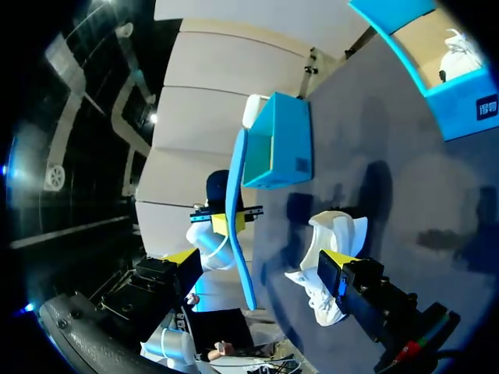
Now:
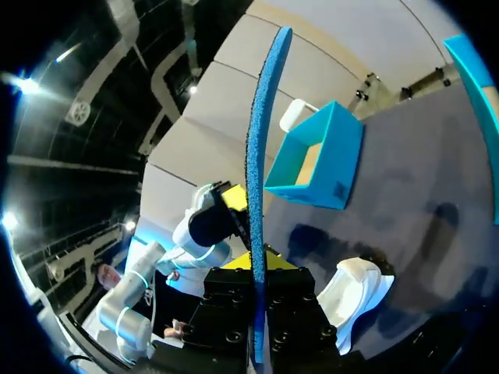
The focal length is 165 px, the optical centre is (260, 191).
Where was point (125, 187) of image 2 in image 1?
[122, 233]
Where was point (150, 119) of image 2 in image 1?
[122, 160]
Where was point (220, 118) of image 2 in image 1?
[187, 137]
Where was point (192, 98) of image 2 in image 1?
[156, 127]
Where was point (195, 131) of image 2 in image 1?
[169, 157]
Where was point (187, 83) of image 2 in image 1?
[146, 113]
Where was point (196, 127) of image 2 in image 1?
[170, 153]
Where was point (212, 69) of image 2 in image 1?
[166, 94]
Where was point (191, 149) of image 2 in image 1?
[171, 174]
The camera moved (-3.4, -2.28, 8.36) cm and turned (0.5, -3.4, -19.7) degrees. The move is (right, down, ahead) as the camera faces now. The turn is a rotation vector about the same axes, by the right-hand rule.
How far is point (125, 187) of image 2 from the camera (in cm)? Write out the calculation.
In image 1: (122, 233)
Lens distortion: too large to triangulate
Depth by eye ~ 480.2 cm
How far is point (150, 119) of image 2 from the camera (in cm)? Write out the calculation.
In image 1: (122, 160)
Lens distortion: too large to triangulate
Depth by eye ~ 442.6 cm
